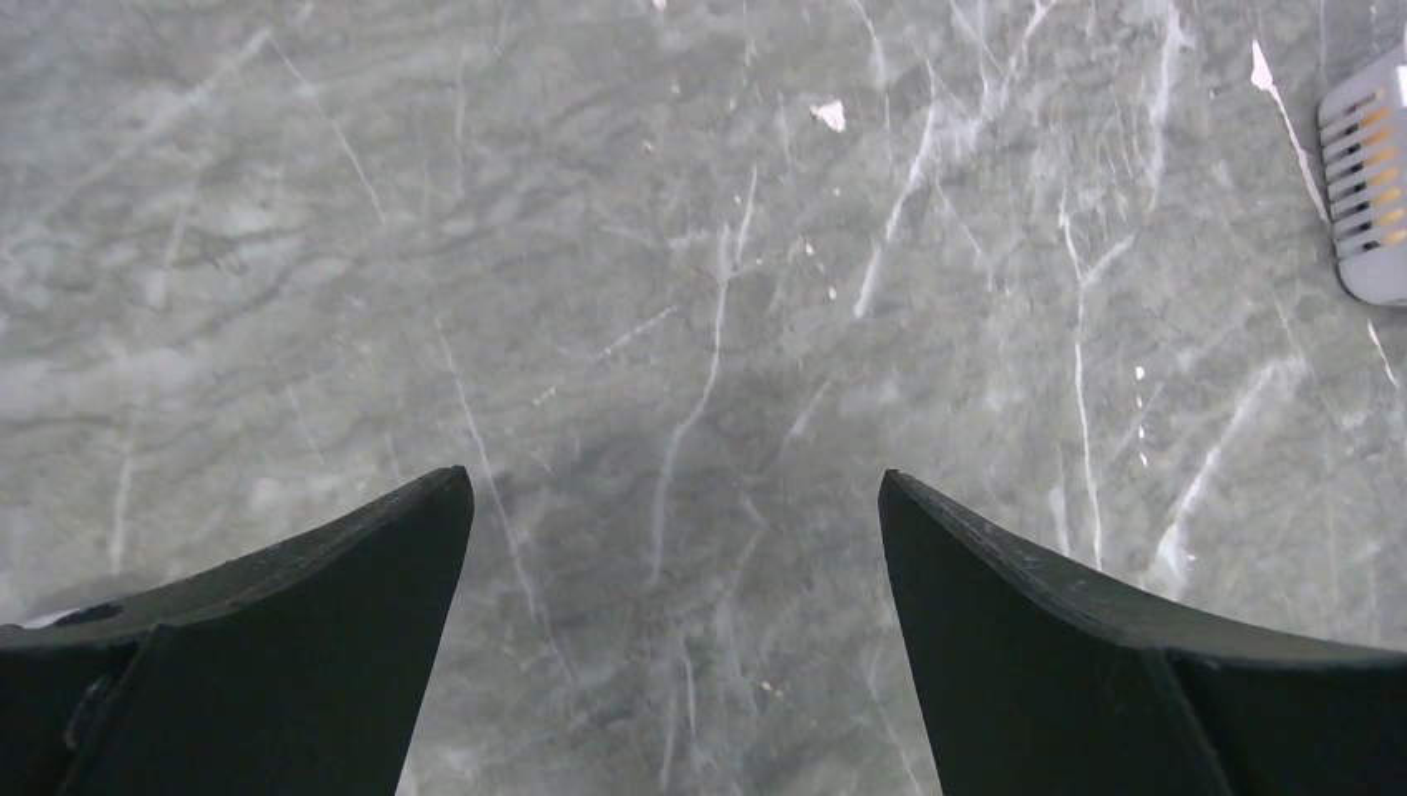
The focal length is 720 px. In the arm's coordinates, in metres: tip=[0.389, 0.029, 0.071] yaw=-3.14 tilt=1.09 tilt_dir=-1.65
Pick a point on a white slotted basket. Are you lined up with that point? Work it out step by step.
White slotted basket: pixel (1369, 183)
Going straight down, the gripper lands at: (649, 503)
Offset right in the picture ≈ 0.248 m
Offset up in the picture ≈ 0.115 m
Picture right, in the arm's axes = (cos(yaw), sin(yaw)) = (cos(-3.14), sin(-3.14)) = (-1.000, -0.002)
Picture up, in the arm's axes = (-sin(yaw), cos(yaw)) = (0.002, -1.000)
Move = offset right × picture right + offset up × picture up = 0.248 × (-1.000, -0.002) + 0.115 × (0.002, -1.000) = (-0.248, -0.115) m
New position = tip + move = (0.389, 0.029) + (-0.248, -0.115) = (0.141, -0.086) m
Length of the move = √((-0.248)² + (-0.115)²) = 0.273 m
Lined up (within 0.02 m)? 0.273 ≥ 0.02, so no
